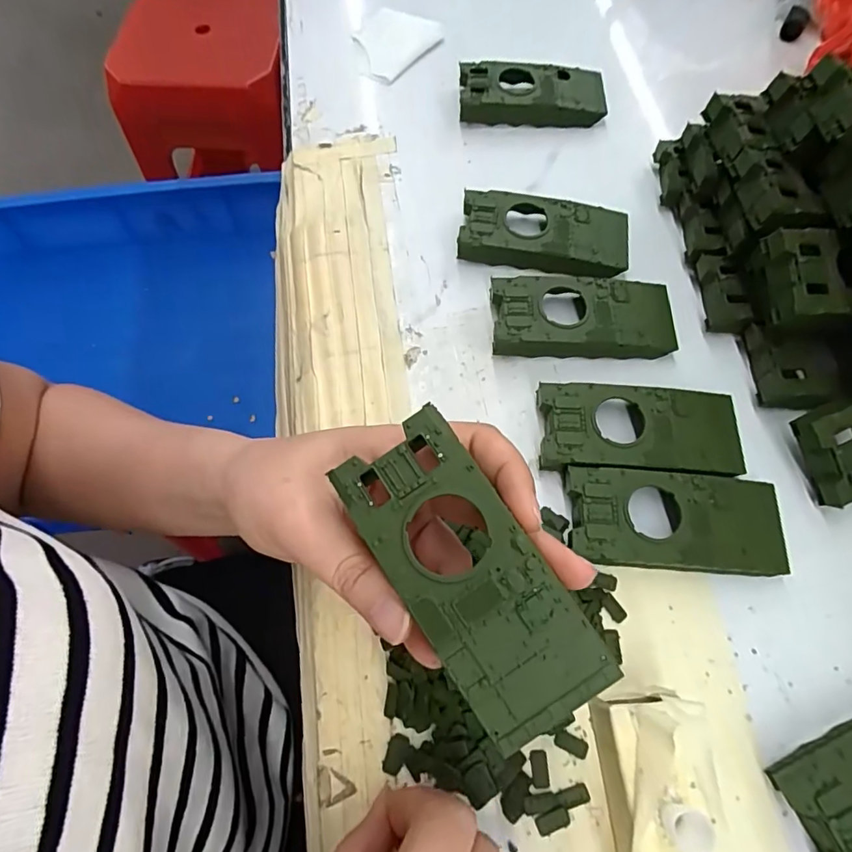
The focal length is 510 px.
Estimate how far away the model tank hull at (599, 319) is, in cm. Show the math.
Edges: (493, 317), (673, 320)
Real size ≈ 10.6 cm
Apparent size = √((673 - 493)² + (320 - 317)²) = 180 px
Distance from the camera = focal length × real size / apparent size = 510 × 10.6 / 180 = 30.0 cm
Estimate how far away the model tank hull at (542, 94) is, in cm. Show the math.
Edges: (459, 92), (605, 97)
Real size ≈ 10.6 cm
Apparent size = √((605 - 459)² + (97 - 92)²) = 146 px
Distance from the camera = focal length × real size / apparent size = 510 × 10.6 / 146 = 37.0 cm
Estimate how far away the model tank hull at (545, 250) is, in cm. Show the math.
Edges: (460, 227), (628, 250)
Real size ≈ 10.8 cm
Apparent size = √((628 - 460)² + (250 - 227)²) = 170 px
Distance from the camera = focal length × real size / apparent size = 510 × 10.8 / 170 = 32.4 cm
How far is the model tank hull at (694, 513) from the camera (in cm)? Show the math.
Edges: (571, 512), (782, 528)
Real size ≈ 10.6 cm
Apparent size = √((782 - 571)² + (528 - 512)²) = 212 px
Distance from the camera = focal length × real size / apparent size = 510 × 10.6 / 212 = 25.5 cm
